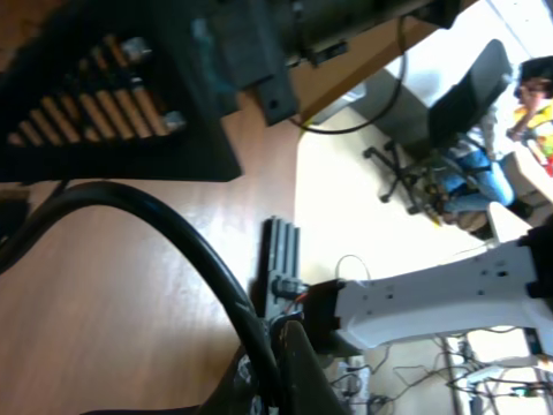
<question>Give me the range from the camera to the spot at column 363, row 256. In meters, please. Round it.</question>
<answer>2.2</answer>
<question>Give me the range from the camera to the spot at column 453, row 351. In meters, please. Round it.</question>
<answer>2.3</answer>
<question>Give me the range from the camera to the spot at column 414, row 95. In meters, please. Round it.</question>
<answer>2.7</answer>
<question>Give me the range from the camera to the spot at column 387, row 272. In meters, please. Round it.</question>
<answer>2.2</answer>
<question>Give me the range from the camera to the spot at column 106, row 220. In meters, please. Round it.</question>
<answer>0.5</answer>
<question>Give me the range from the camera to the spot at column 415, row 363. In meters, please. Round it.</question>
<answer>2.0</answer>
